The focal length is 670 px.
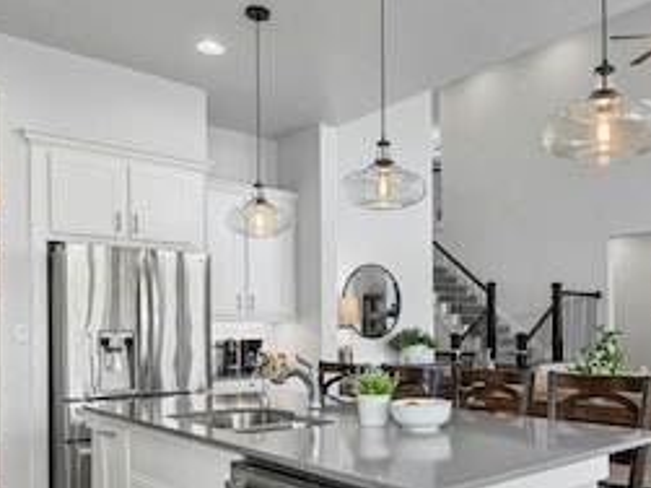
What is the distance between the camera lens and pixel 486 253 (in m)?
10.6

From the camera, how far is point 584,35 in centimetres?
986

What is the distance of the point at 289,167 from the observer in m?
6.68

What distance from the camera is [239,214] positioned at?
4.16 m

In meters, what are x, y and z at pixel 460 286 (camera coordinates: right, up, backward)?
(2.14, -0.70, -10.21)

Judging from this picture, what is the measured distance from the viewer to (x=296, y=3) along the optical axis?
409 centimetres

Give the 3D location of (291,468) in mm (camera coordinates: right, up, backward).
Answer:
(-83, -602, -1738)

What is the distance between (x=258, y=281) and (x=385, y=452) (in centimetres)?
438

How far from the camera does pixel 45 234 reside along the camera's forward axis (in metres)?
4.60

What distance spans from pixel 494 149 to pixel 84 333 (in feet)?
25.9

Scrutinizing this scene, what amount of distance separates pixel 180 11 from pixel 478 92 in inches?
307

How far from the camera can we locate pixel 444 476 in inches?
56.8

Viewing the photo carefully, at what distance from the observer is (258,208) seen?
13.3 feet

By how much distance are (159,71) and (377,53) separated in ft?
5.18

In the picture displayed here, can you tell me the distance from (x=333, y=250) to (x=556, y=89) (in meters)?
5.62

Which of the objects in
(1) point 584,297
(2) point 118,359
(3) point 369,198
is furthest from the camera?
(1) point 584,297

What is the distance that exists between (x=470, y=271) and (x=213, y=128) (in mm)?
5729

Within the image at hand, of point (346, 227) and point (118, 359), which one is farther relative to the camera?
point (346, 227)

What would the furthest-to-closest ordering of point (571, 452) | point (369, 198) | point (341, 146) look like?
point (341, 146)
point (369, 198)
point (571, 452)

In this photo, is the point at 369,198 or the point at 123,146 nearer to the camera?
the point at 369,198

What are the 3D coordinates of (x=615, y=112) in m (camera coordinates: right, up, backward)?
(1.15, 0.50, -2.60)

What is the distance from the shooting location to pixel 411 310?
7.34 metres

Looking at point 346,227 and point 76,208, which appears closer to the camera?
point 76,208
